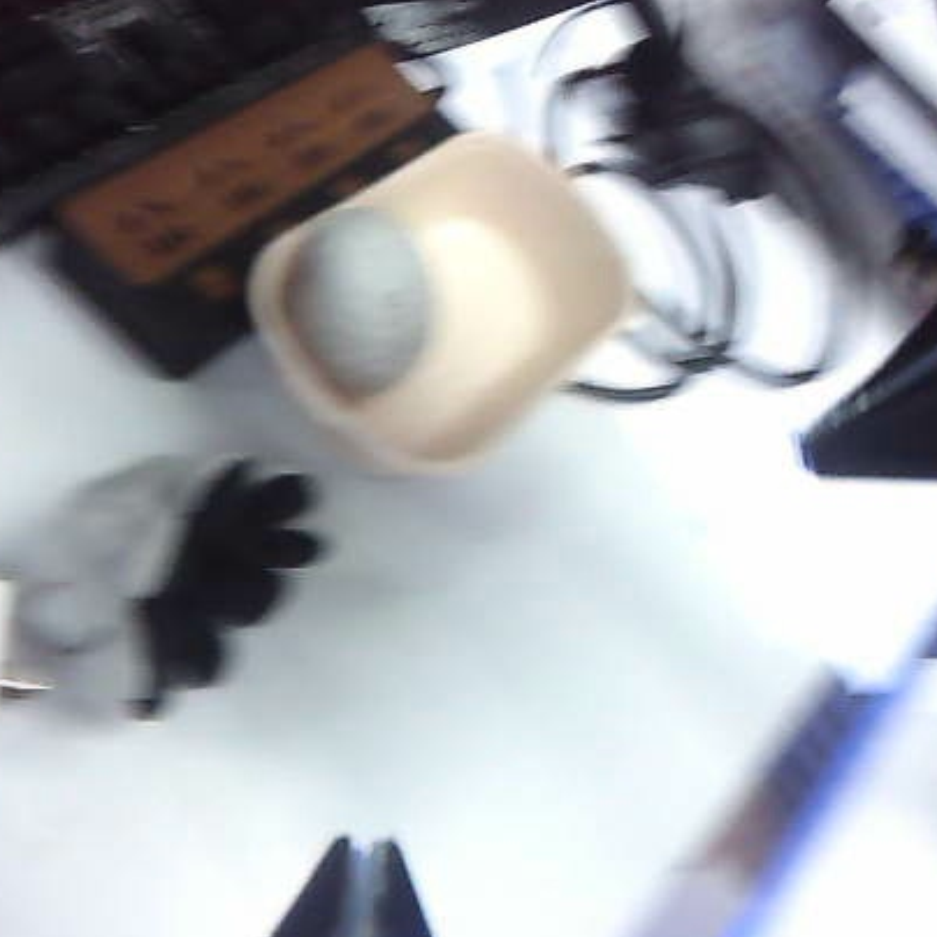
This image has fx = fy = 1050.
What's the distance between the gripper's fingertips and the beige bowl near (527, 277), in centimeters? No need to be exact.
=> 44 centimetres
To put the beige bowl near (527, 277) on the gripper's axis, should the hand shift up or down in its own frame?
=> down
